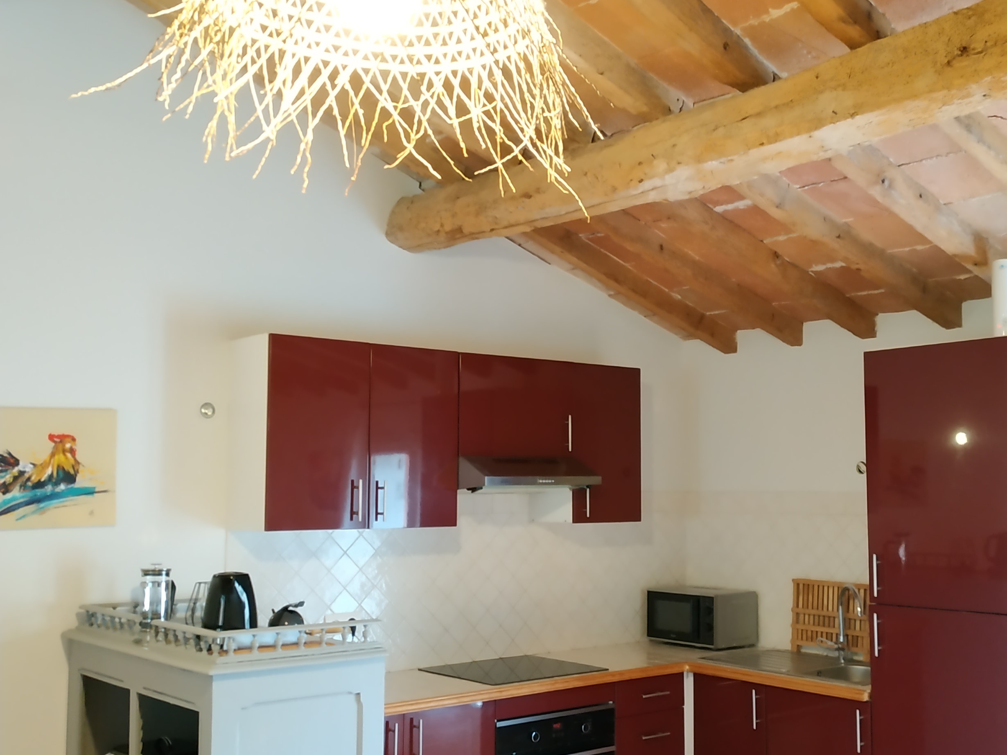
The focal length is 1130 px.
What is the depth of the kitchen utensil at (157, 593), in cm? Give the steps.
Edge pixels: (158, 565), (156, 619)
Physical size ~ 18.1 cm
Size in pixels = sqrt((158 - 156)**2 + (619 - 565)**2) = 54 px
Depth = focal length * physical size / size in pixels = 1130 * 18.1 / 54 = 378.8 cm
